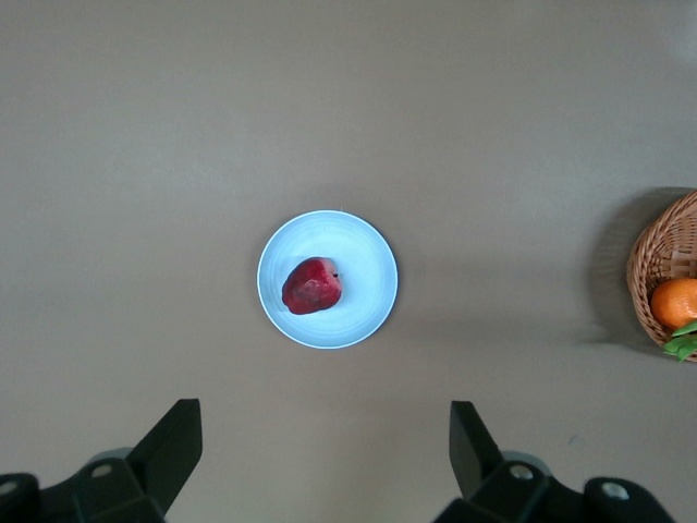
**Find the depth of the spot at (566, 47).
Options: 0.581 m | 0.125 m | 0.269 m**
0.581 m

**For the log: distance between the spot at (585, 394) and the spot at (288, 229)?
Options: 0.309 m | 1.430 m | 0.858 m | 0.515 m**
0.515 m

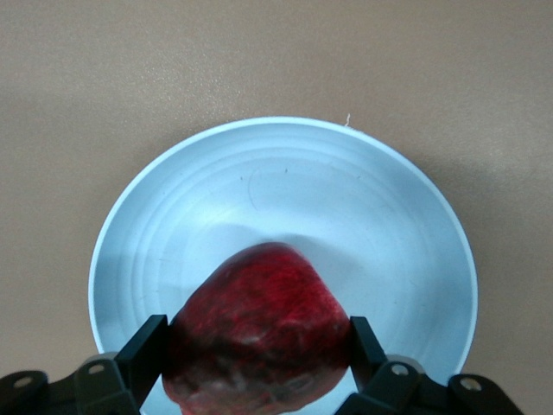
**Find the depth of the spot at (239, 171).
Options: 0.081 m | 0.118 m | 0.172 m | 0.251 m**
0.172 m

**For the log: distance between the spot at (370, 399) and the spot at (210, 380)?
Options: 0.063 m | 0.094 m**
0.063 m

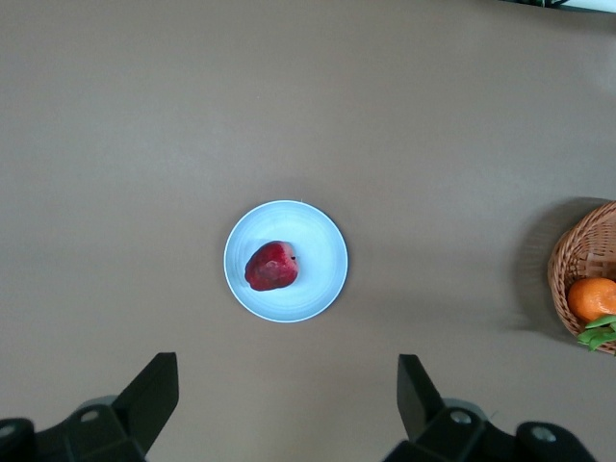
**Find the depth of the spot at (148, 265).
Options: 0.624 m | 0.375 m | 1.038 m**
0.624 m

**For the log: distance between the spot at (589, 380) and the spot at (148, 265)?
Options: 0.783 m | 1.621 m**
0.783 m

